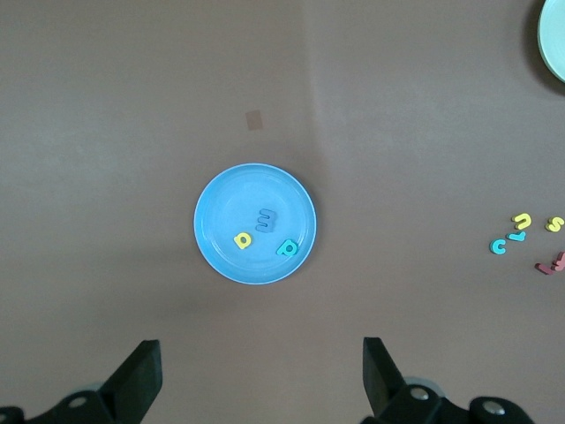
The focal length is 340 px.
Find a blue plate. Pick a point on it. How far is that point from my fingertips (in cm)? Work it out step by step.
Where the fingertips would meet: pixel (263, 345), depth ~ 16.4 cm
Blue plate: pixel (253, 214), depth ~ 56.9 cm
Ahead = object depth - fingertip depth = 56.9 - 16.4 = 40.5 cm
Right of the fingertips ~ -4.2 cm
Down from the fingertips ~ -6.5 cm
Total distance = sqrt(ahead**2 + right**2 + down**2) = sqrt(40.5**2 + (-4.2)**2 + (-6.5)**2) = 41.2 cm
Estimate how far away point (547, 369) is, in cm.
59.4
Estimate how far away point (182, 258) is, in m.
0.585
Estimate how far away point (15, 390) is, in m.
0.620
